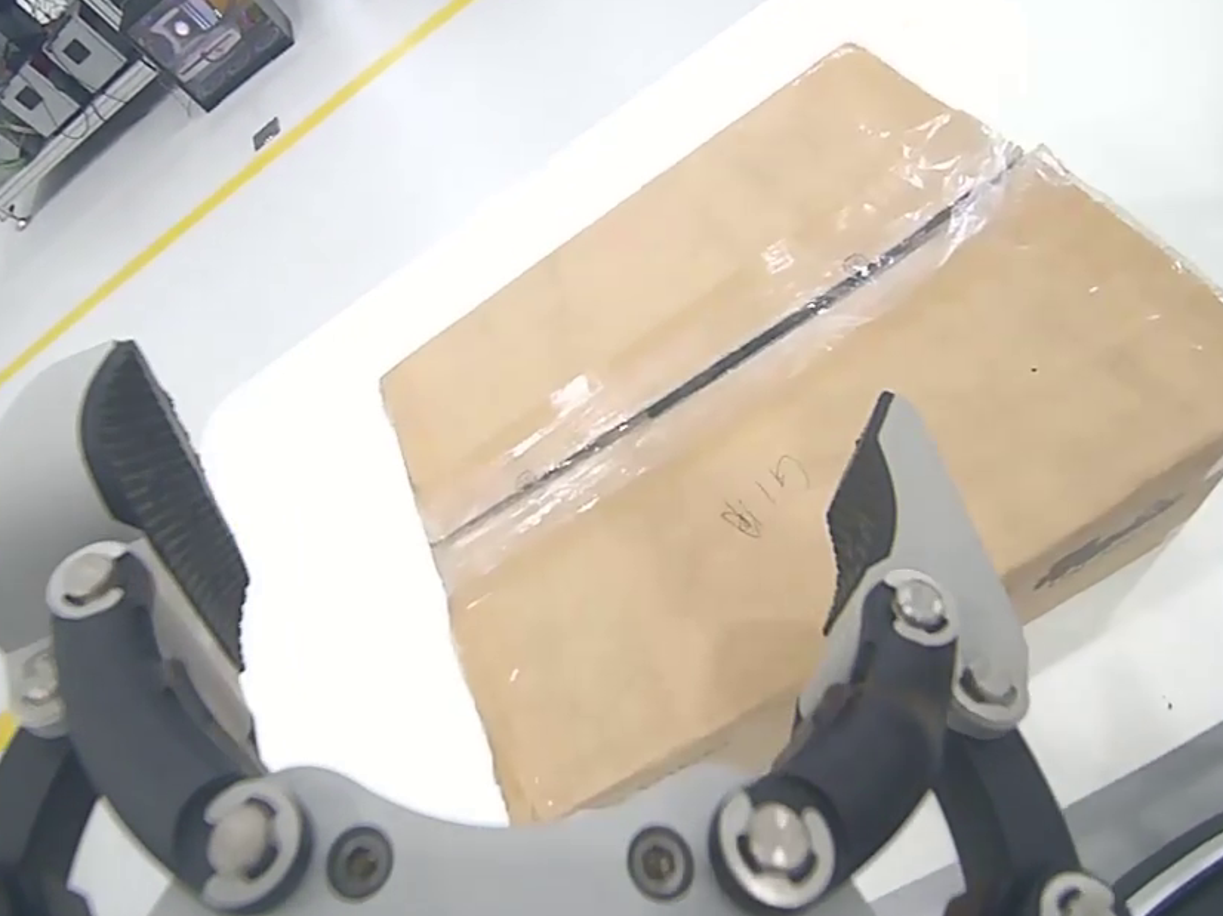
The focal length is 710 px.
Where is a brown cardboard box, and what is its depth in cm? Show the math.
Pixel: (628, 447)
Edges: (465, 668), (1116, 214)
Size in the image = sqrt((1116 - 465)**2 + (668 - 214)**2) = 794 px
Real size ~ 28.6 cm
Depth = focal length * real size / size in the image = 710 * 28.6 / 794 = 25.6 cm
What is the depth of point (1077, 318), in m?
0.231
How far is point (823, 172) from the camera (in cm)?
30.4
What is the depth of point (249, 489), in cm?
61.7
